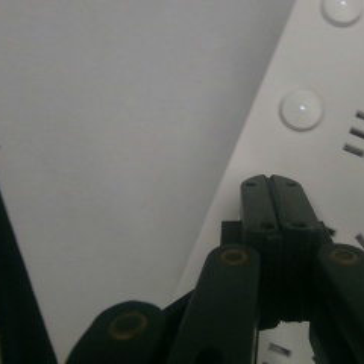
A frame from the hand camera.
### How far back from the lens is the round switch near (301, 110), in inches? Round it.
Around 5 inches.

